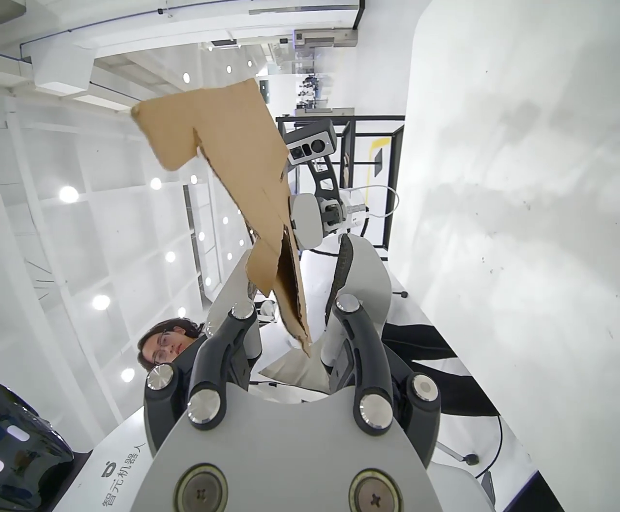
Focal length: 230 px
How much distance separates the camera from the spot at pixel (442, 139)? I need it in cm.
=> 39.8 centimetres
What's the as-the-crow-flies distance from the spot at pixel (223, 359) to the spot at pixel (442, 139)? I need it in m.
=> 0.490 metres
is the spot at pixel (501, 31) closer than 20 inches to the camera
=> Yes
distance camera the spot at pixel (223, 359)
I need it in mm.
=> 73 millimetres
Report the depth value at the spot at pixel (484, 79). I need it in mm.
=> 287 millimetres
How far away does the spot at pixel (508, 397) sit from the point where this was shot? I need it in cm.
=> 24.8 centimetres
